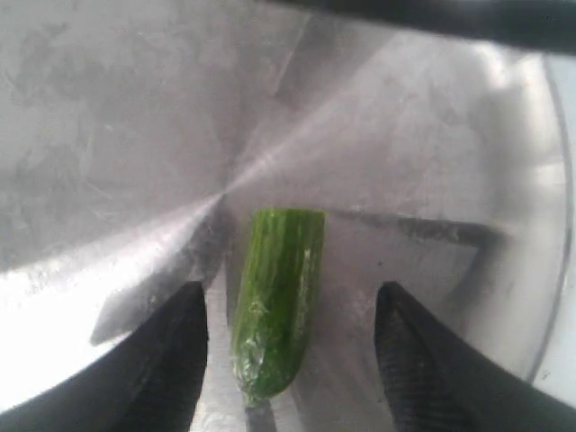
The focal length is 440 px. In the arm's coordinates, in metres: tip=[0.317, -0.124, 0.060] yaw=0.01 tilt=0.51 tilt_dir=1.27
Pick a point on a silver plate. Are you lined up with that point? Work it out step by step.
Silver plate: pixel (160, 119)
Spot straight below the gripper: (281, 304)
Error right in the image ≈ -0.041 m
Error up in the image ≈ 0.063 m
Image right, in the arm's axes = (cos(yaw), sin(yaw)) = (cos(0.01), sin(0.01)) = (1.000, 0.010)
Image up, in the arm's axes = (-sin(yaw), cos(yaw)) = (-0.010, 1.000)
Move = error right × image right + error up × image up = -0.041 × (1.000, 0.010) + 0.063 × (-0.010, 1.000) = (-0.042, 0.063) m
Target = tip + move = (0.317, -0.124) + (-0.042, 0.063) = (0.275, -0.061) m
Length of the move = √((-0.042)² + 0.063²) = 0.076 m
Lined up (within 0.02 m)? 0.076 ≥ 0.02, so no
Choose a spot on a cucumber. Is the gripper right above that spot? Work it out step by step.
Cucumber: pixel (281, 274)
Spot straight below the gripper: (281, 304)
Error right in the image ≈ 0.000 m
Error up in the image ≈ 0.009 m
Image right, in the arm's axes = (cos(yaw), sin(yaw)) = (cos(0.01), sin(0.01)) = (1.000, 0.010)
Image up, in the arm's axes = (-sin(yaw), cos(yaw)) = (-0.010, 1.000)
Move = error right × image right + error up × image up = 0.000 × (1.000, 0.010) + 0.009 × (-0.010, 1.000) = (0.000, 0.009) m
Target = tip + move = (0.317, -0.124) + (0.000, 0.009) = (0.317, -0.115) m
Length of the move = √(0.000² + 0.009²) = 0.009 m
Lined up (within 0.02 m)? 0.009 < 0.02, so yes
